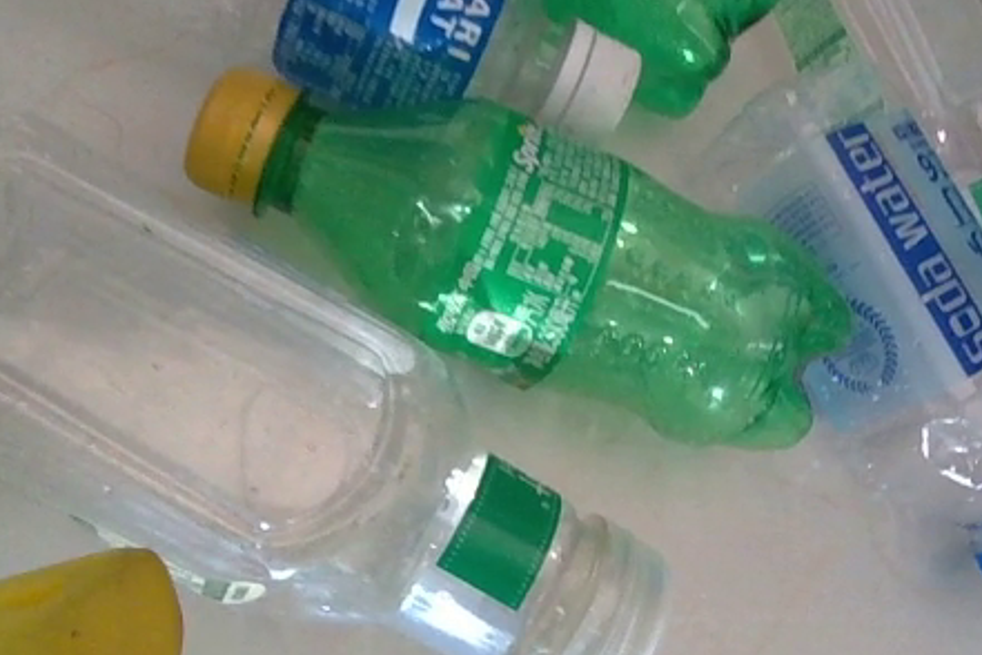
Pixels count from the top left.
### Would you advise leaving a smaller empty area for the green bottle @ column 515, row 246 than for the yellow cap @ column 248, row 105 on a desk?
no

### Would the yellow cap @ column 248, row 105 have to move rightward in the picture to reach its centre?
yes

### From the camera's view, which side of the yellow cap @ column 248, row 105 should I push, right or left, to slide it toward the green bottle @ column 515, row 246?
left

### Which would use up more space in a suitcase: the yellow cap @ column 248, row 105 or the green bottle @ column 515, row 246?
the green bottle

